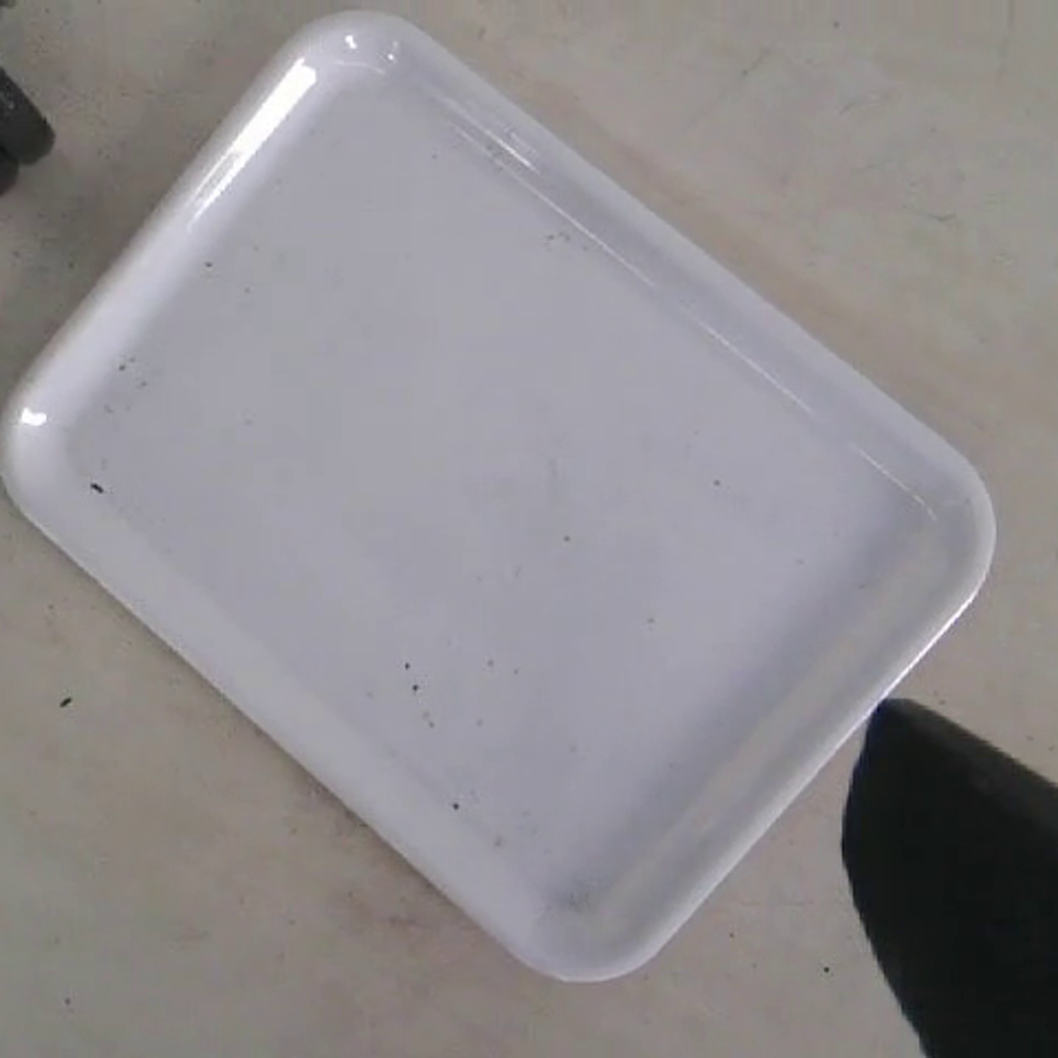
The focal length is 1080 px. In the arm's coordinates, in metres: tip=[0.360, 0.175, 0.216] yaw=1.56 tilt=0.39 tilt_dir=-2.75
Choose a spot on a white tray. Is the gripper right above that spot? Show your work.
White tray: pixel (541, 538)
Going straight down, the gripper lands at: (507, 591)
Offset right in the picture ≈ 0.010 m
Offset up in the picture ≈ 0.016 m
Picture right, in the arm's axes = (cos(yaw), sin(yaw)) = (cos(1.56), sin(1.56)) = (0.011, 1.000)
Picture up, in the arm's axes = (-sin(yaw), cos(yaw)) = (-1.000, 0.011)
Move = offset right × picture right + offset up × picture up = 0.010 × (0.011, 1.000) + 0.016 × (-1.000, 0.011) = (-0.016, 0.010) m
Target = tip + move = (0.360, 0.175) + (-0.016, 0.010) = (0.344, 0.185) m
Length of the move = √((-0.016)² + 0.010²) = 0.019 m
Lined up (within 0.02 m)? 0.019 < 0.02, so yes
